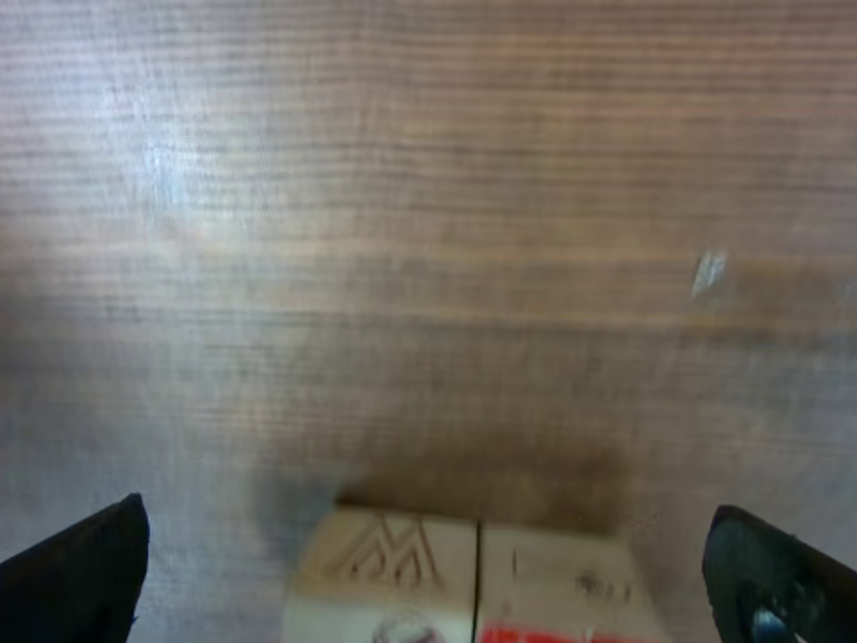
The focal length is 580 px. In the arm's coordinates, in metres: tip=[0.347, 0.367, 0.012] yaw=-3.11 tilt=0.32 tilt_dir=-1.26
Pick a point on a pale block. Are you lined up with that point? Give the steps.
Pale block: pixel (382, 586)
Going straight down, the gripper lands at: (435, 482)
Offset right in the picture ≈ -0.006 m
Offset up in the picture ≈ -0.008 m
Picture right, in the arm's axes = (cos(yaw), sin(yaw)) = (cos(-3.11), sin(-3.11)) = (-1.000, -0.032)
Picture up, in the arm's axes = (-sin(yaw), cos(yaw)) = (0.032, -1.000)
Move = offset right × picture right + offset up × picture up = -0.006 × (-1.000, -0.032) + (-0.008) × (0.032, -1.000) = (0.006, 0.008) m
Target = tip + move = (0.347, 0.367) + (0.006, 0.008) = (0.353, 0.375) m
Distance to move = √(0.006² + 0.008²) = 0.010 m
Lined up (within 0.02 m)? 0.010 < 0.02, so yes
